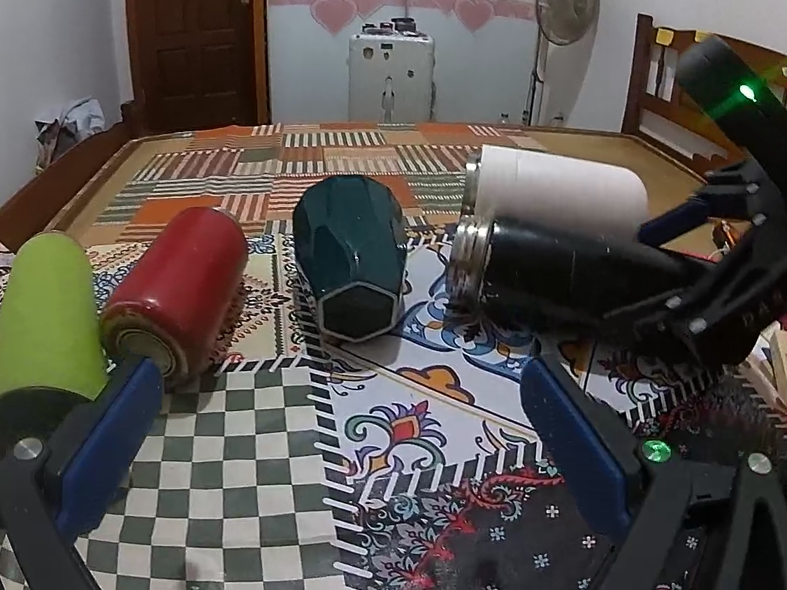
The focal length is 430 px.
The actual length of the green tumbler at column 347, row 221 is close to 0.10 m.
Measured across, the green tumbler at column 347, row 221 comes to 0.06 m.
